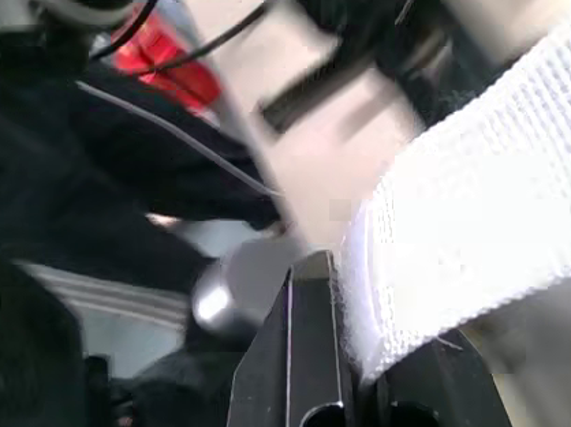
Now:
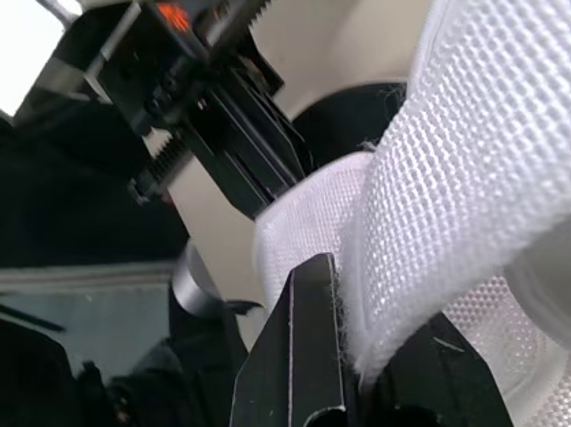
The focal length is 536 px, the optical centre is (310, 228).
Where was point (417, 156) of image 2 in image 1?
moved
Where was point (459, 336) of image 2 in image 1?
on the gripper
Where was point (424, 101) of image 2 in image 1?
moved
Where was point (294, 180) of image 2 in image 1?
hidden
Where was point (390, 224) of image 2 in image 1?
moved
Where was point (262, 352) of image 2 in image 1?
on the gripper
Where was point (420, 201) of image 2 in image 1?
moved
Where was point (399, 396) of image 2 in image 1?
on the gripper
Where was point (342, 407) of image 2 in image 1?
on the gripper
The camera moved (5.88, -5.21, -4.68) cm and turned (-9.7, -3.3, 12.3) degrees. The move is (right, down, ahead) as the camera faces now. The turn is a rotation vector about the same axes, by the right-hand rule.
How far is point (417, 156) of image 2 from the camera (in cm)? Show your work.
In image 1: it moved, so can't triangulate
Depth by eye ≈ 6.1 cm
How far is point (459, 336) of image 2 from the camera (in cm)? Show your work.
In image 1: it moves with the camera, so can't triangulate
Depth by eye ≈ 7.0 cm
